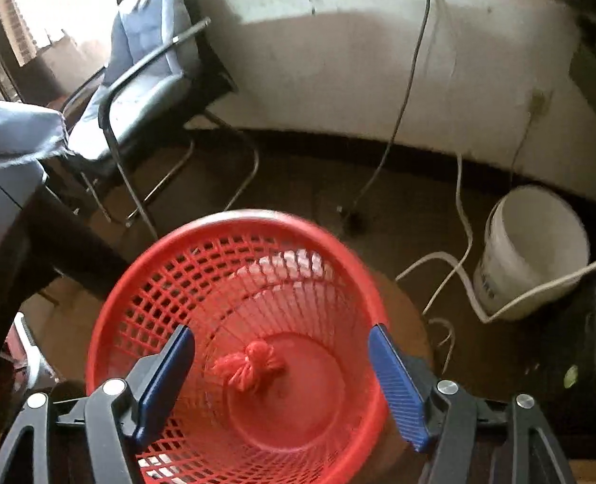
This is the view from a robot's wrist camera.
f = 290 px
For the log: distance between the white bucket near (529,253) and the red crumpled wad near (251,365)?
=> About 700 mm
Taking depth into account, what's the distance between the spot at (222,166) and the spot at (116,172)?
=> About 589 mm
From the camera's point of view, is the spot at (222,166) more than 710 mm away? Reply YES or NO.
=> YES
How far away does the red crumpled wad near (251,365) sit from the point where this was shot?
=> About 285 mm
How far are the spot at (260,376) and the spot at (454,191) from each other?
=> About 845 mm
which of the white bucket near (529,253) and the spot at (260,376) does the camera see from farther away
=> The white bucket near (529,253)
